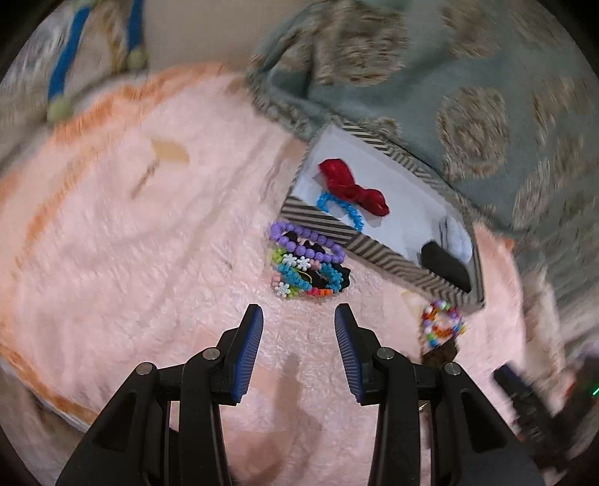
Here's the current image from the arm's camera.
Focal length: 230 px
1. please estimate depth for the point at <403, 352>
21.3 centimetres
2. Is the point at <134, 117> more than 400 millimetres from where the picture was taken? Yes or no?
no
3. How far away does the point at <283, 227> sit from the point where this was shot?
22.6 centimetres
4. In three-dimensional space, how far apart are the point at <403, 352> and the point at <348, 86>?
43.1 centimetres
